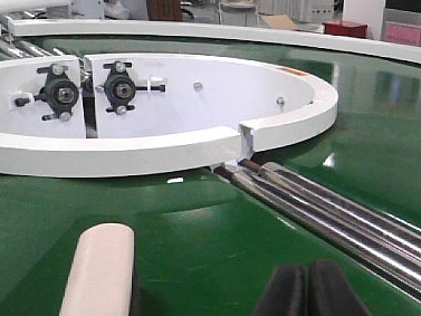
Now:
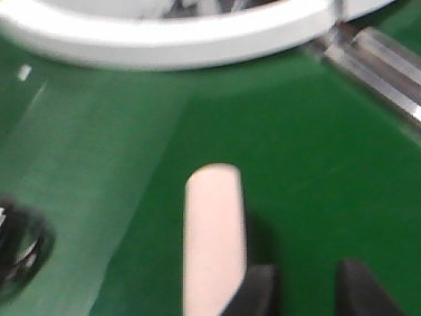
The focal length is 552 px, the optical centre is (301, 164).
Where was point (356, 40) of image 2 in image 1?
[261, 170]
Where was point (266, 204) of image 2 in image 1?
[159, 283]
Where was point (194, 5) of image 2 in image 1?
hidden
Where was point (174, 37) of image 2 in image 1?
[86, 148]
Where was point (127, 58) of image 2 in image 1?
[34, 166]
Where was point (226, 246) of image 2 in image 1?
[110, 283]
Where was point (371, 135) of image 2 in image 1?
[270, 233]
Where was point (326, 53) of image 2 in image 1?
[232, 176]
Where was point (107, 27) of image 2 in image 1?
[19, 138]
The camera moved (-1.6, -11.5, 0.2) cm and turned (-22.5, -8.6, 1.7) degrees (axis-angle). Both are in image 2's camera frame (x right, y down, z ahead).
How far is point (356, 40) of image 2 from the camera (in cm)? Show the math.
In image 1: (261, 170)
Lens distortion: small
With the camera's turn undone = (261, 170) rotated by (22.5, 8.6, -1.7) degrees = (342, -58)
Parallax in y = -58 - 40 = -98 px
Pixels from centre = -58 - 164 = -222 px
Depth = (focal length · move down - pixels from centre · move ahead) / parallax = (552 · (-11.5) - (-222) · 0.2) / (-98) = (-6348 - (-44.4)) / (-98) = -6303.6 / (-98) = 64.3 cm
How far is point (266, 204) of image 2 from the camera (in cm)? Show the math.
In image 1: (159, 283)
Lens distortion: small
With the camera's turn undone = (159, 283) rotated by (22.5, 8.6, -1.7) degrees = (247, 66)
Parallax in y = 66 - 204 = -138 px
Pixels from centre = 66 - 164 = -98 px
Depth = (focal length · move down - pixels from centre · move ahead) / parallax = (552 · (-11.5) - (-98) · 0.2) / (-138) = (-6348 - (-19.6)) / (-138) = -6328.4 / (-138) = 45.9 cm
